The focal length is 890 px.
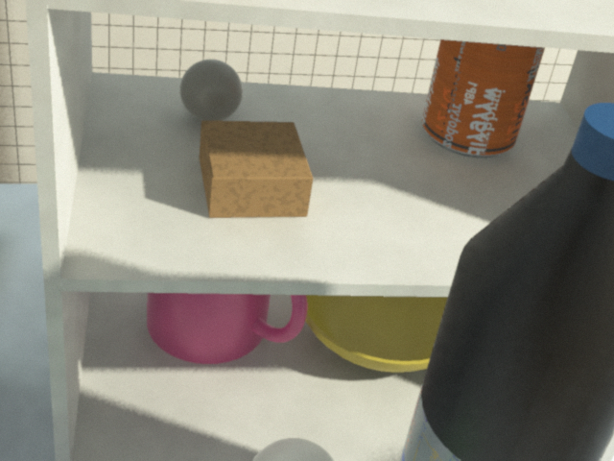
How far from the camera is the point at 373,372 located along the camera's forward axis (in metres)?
0.630

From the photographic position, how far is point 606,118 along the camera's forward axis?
1.063 feet

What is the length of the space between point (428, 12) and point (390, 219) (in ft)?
0.522

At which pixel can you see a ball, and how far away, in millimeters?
[211,90], 554 millimeters

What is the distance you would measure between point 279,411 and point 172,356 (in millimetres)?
86

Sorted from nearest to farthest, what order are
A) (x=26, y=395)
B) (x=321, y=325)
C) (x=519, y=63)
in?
(x=519, y=63), (x=26, y=395), (x=321, y=325)

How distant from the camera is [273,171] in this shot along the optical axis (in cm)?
49.5

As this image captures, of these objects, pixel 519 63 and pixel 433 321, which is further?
pixel 433 321

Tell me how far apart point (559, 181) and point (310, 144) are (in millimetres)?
259

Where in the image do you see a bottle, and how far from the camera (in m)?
(550,310), 0.334 m

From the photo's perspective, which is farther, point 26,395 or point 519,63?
point 26,395

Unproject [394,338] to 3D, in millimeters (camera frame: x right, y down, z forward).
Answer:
(65, 79, 654)

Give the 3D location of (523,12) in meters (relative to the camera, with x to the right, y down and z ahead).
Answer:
(0.099, -0.099, 0.403)

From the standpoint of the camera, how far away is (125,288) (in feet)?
1.489

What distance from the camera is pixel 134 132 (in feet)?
1.838

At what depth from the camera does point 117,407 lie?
577 millimetres

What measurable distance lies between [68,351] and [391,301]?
27.3cm

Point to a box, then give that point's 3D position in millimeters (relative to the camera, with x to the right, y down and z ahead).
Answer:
(254,169), at (-29, -34, 494)

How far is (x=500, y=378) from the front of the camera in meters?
0.354

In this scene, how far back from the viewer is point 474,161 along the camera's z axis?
585mm
